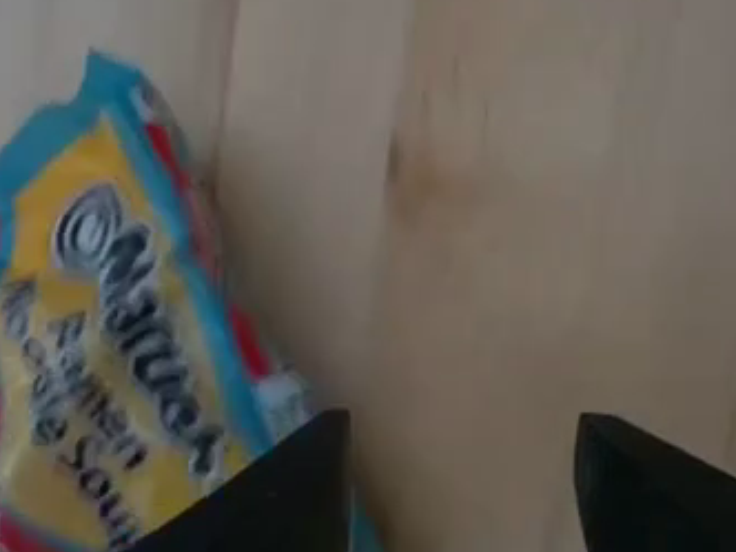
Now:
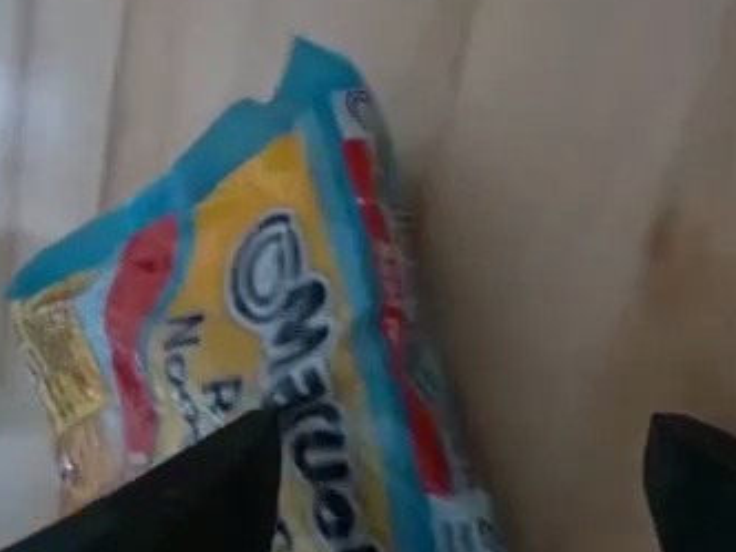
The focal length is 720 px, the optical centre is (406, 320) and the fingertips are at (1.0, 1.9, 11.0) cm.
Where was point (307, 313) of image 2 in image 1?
[133, 254]
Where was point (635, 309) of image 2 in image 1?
[391, 226]
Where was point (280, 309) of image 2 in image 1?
[107, 256]
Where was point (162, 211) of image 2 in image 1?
out of view
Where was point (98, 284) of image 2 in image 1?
out of view
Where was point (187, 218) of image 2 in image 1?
[5, 209]
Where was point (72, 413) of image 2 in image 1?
out of view
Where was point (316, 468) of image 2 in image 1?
[157, 376]
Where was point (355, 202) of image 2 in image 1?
[162, 165]
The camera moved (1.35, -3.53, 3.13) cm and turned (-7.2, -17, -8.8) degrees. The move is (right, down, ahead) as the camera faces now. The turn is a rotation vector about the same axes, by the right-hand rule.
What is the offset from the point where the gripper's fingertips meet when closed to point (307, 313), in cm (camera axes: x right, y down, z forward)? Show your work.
Match in image 1: (133, 254)
Lens distortion: small
With the camera's turn undone = (133, 254) rotated by (7.2, 17, 8.8) degrees = (374, 144)
Disparity in y = 144 - 313 = -169 px
Pixels from centre = 144 - 320 = -176 px
Depth = (focal length * move down - pixels from centre * move ahead) / disparity = (720 * (-3.53) - (-176) * 3.13) / (-169) = (-2541.6 - (-550.88)) / (-169) = -1990.72 / (-169) = 11.8 cm
Right of the camera = (x - centre x) * depth / focal length = (307 - 406) * 11.8 / 720 = -1.6 cm
Down from the camera = (y - centre y) * depth / focal length = (313 - 320) * 11.8 / 720 = -0.1 cm
From the fingertips = (right, down, depth) - fingertips = (-1.6, -0.1, 11.8) - (1.0, 1.9, 11.0) = (-2.6, -2.0, 0.8) cm
Between the fingers? maybe
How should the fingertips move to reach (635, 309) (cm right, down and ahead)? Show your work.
Match in image 1: (391, 226)
Lens distortion: small
With the camera's turn undone = (391, 226) rotated by (7.2, 17, 8.8) degrees = (635, 141)
Disparity in y = 141 - 309 = -168 px
Pixels from centre = 141 - 320 = -179 px
Depth = (focal length * move down - pixels from centre * move ahead) / disparity = (720 * (-3.53) - (-179) * 3.13) / (-168) = (-2541.6 - (-560.27)) / (-168) = -1981.33 / (-168) = 11.8 cm
Right of the camera = (x - centre x) * depth / focal length = (635 - 406) * 11.8 / 720 = 3.8 cm
Down from the camera = (y - centre y) * depth / focal length = (309 - 320) * 11.8 / 720 = -0.2 cm
From the fingertips = (right, down, depth) - fingertips = (3.8, -0.2, 11.8) - (1.0, 1.9, 11.0) = (2.8, -2.1, 0.8) cm
Between the fingers? no
